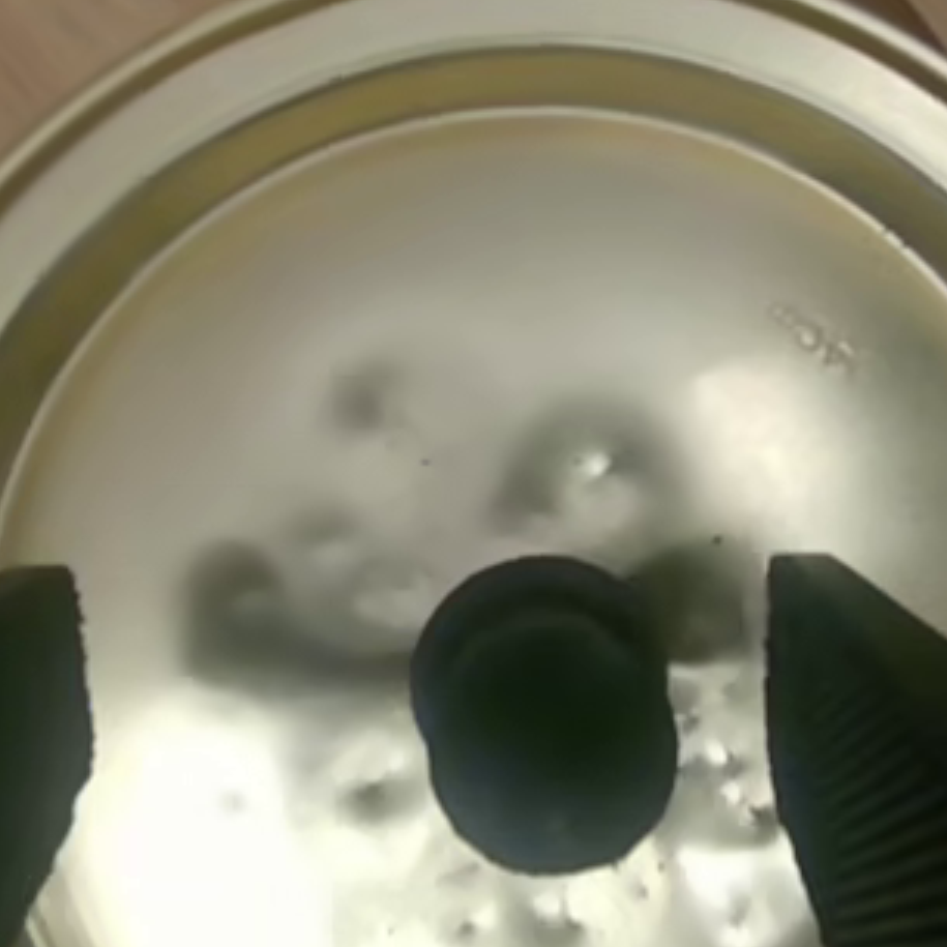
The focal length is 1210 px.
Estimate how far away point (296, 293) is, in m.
0.14
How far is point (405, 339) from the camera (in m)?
0.14
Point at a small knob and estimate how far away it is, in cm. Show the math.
Pixel: (535, 669)
Opposite edges: (522, 559), (565, 869)
Size in pixels = sqrt((565 - 522)^2 + (869 - 559)^2) = 313 px
True size: about 3.0 cm
Depth = focal length * true size / size in pixels = 1210 * 3.0 / 313 = 11.6 cm
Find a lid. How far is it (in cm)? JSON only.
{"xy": [448, 265], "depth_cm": 14.3}
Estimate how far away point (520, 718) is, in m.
0.11
